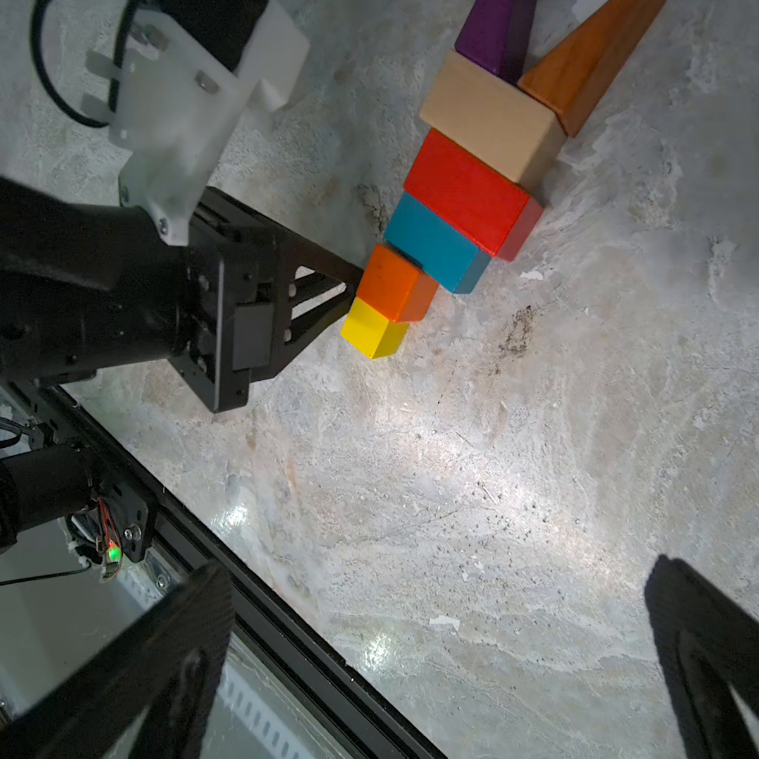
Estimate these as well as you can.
**Break down the path from the hand to the brown-orange block at column 394, row 288 into its three gripper-frame parts.
[A] left 2.1 cm / up 2.7 cm / forward 15.3 cm
[B] right 2.1 cm / down 2.7 cm / forward 15.3 cm
[C] left 2.1 cm / down 2.7 cm / forward 15.3 cm
[D] right 2.1 cm / up 2.7 cm / forward 15.3 cm**
[A] left 2.1 cm / up 2.7 cm / forward 15.3 cm

**With depth held fixed, what translation aligns the gripper with the beige block at column 487, row 114?
[A] right 2.2 cm / up 9.9 cm
[B] right 2.2 cm / down 9.9 cm
[C] left 2.2 cm / up 9.9 cm
[D] left 2.2 cm / down 9.9 cm**
[A] right 2.2 cm / up 9.9 cm

**By how much should the gripper move forward to bring its tips level with the beige block at column 487, row 114?
[A] 32.0 cm
[B] 66.3 cm
[C] 15.4 cm
[D] 7.4 cm**
[C] 15.4 cm

